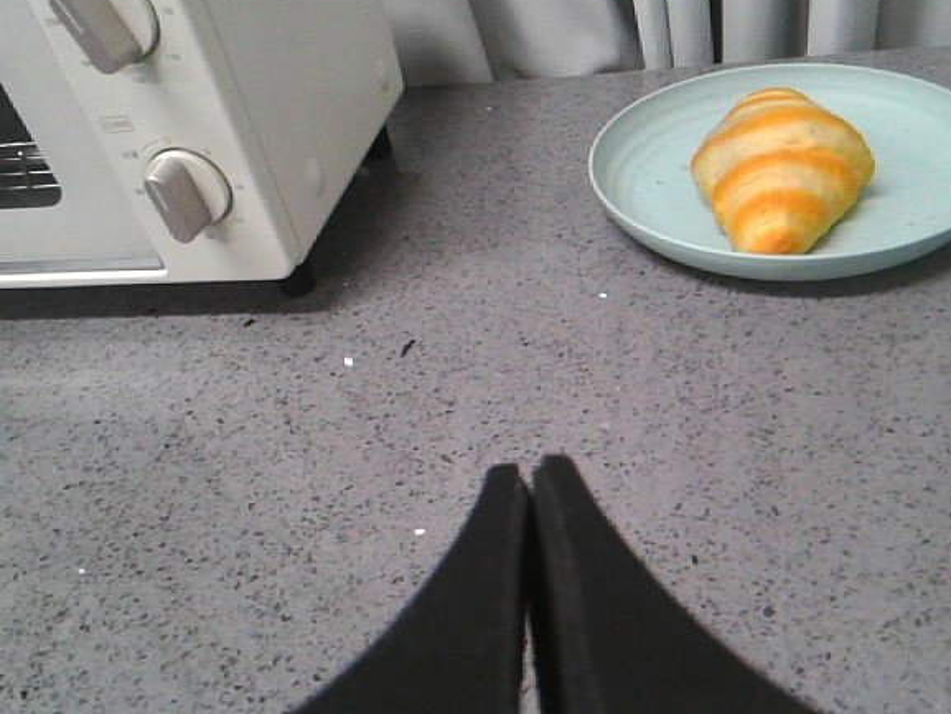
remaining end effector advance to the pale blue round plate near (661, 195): 33.1 cm
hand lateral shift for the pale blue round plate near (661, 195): Right: 7.4 cm
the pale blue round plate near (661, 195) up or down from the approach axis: Down
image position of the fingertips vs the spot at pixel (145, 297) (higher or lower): Lower
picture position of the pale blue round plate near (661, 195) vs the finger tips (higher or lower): Higher
